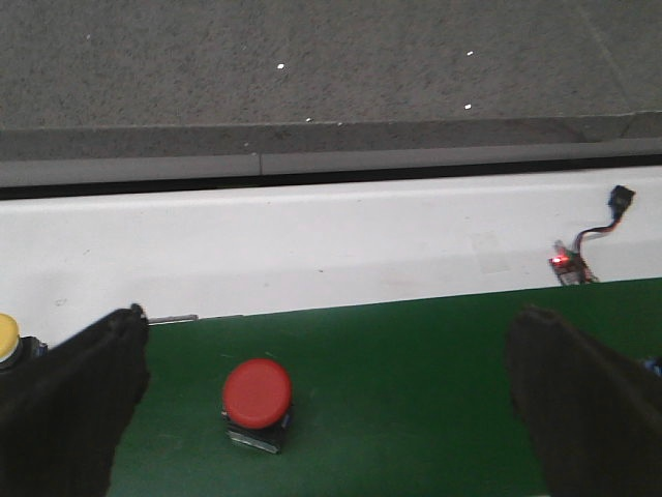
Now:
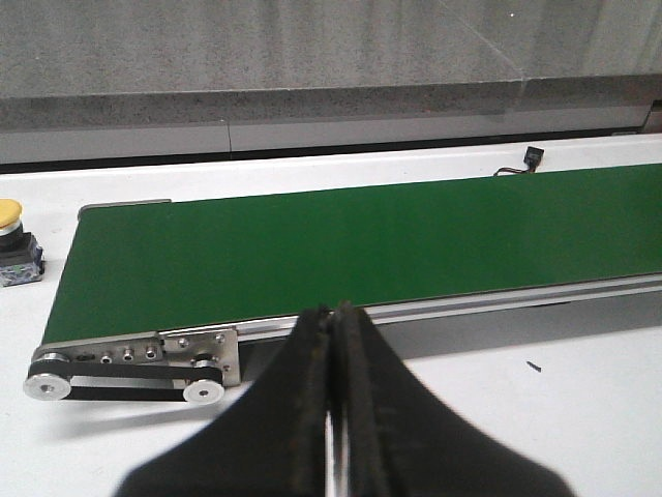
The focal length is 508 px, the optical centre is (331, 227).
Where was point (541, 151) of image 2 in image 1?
[632, 194]
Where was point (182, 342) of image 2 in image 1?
out of view
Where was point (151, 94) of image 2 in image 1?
[167, 129]
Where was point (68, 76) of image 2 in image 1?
[59, 88]
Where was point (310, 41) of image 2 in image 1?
[365, 23]
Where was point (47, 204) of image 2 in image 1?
[47, 256]
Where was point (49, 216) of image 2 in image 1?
[50, 278]
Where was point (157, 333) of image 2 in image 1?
out of view
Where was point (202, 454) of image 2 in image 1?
on the gripper
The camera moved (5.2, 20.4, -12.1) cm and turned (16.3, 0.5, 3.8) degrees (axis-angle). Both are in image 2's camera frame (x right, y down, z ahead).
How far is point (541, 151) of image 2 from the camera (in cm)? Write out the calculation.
Same point in image 1: (632, 194)
Lens distortion: small
Without the rotation = (632, 194) rotated by (-16.3, -0.5, -3.8) degrees = (633, 320)
Parallax in y = 320 - 151 = 169 px
Pixels from centre = 320 - 227 = 93 px
Depth = (focal length * move down - pixels from centre * move ahead) / parallax = (508 * 20.4 - 93 * (-12.1)) / 169 = (10363.2 - (-1125.3)) / 169 = 11488.5 / 169 = 68.0 cm
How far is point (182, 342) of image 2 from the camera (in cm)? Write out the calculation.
Same point in image 1: out of view, so can't triangulate
Depth by eye ~ 36.0 cm
